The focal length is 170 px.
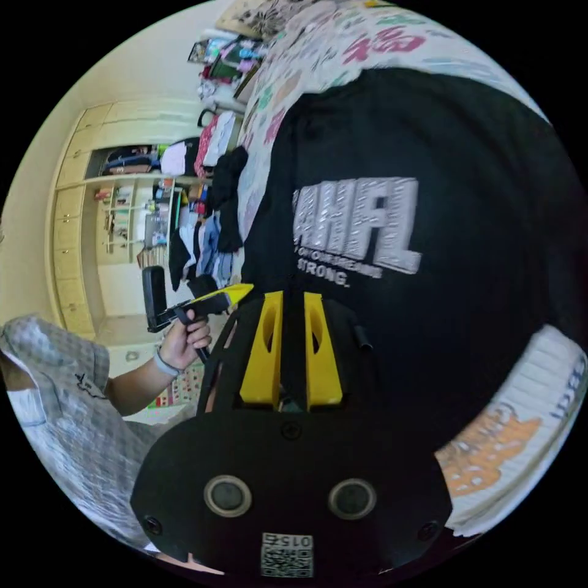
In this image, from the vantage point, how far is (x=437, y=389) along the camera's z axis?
0.126 metres

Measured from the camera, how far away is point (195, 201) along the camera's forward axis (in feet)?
6.544

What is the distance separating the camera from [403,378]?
156 millimetres

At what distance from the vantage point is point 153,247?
70.39 inches

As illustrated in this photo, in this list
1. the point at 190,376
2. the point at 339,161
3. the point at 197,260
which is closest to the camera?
the point at 339,161

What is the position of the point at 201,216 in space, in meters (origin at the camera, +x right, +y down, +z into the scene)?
(-1.388, -1.208, 2.153)

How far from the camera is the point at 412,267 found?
0.492 ft

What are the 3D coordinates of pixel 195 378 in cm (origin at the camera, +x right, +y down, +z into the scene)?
(-102.5, 81.4, 147.6)

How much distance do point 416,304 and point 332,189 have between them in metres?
0.195

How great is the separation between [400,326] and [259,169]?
0.552 m

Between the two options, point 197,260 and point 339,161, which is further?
point 197,260

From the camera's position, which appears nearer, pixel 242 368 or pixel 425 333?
pixel 242 368

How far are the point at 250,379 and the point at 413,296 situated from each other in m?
0.166

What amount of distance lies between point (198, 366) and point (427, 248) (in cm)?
207.8

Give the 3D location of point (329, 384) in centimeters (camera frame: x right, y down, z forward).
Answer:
(1.4, 3.4, 6.3)

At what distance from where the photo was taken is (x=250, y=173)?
1.635ft

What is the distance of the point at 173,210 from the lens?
1.739m

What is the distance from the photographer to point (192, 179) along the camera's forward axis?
164.3 cm

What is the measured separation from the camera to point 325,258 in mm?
249

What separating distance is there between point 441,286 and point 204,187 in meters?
2.542

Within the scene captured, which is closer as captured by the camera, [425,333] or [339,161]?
[425,333]

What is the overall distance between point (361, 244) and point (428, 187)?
10.3cm

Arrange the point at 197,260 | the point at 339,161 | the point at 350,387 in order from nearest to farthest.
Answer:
the point at 350,387
the point at 339,161
the point at 197,260
